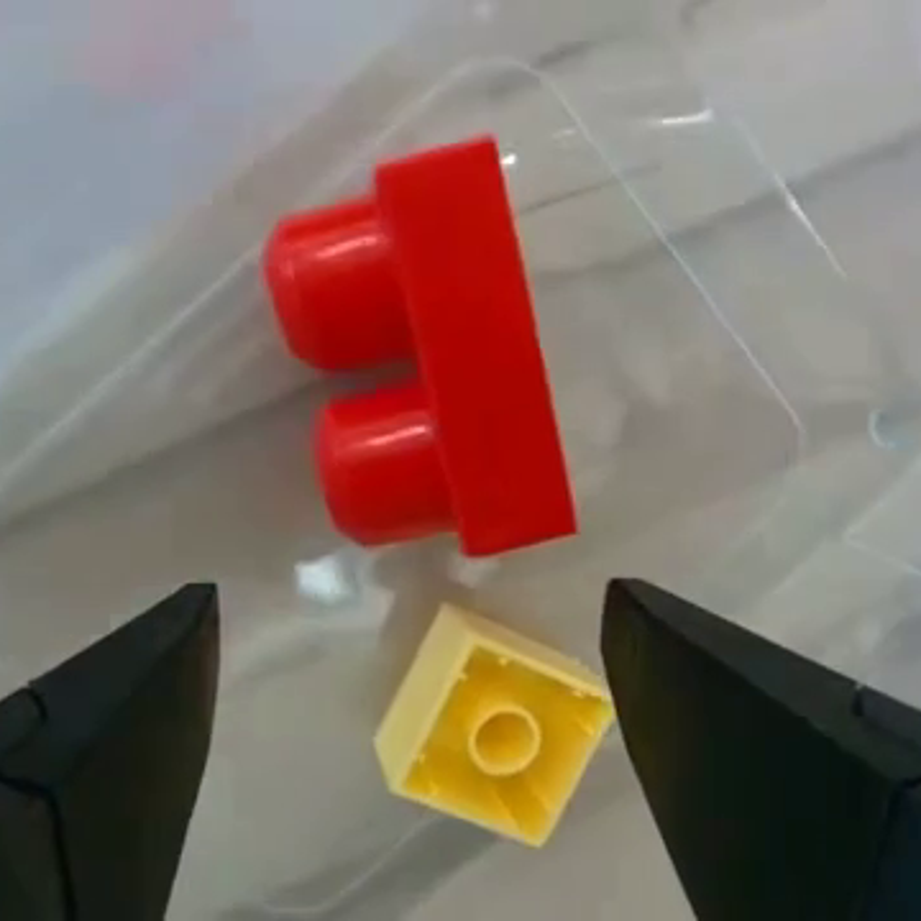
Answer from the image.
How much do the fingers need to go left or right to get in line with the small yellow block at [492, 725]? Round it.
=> 0.02 meters to the right.
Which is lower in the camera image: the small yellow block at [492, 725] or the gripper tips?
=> The small yellow block at [492, 725].
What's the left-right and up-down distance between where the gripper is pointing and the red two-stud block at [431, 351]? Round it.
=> 0.00 meters to the right; 0.03 meters up.
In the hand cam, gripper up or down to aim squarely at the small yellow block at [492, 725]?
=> Down.
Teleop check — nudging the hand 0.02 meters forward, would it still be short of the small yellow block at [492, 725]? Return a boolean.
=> True
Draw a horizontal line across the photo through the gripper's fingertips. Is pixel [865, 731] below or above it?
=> Below.
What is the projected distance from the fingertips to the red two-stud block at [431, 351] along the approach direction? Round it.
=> 0.03 meters.
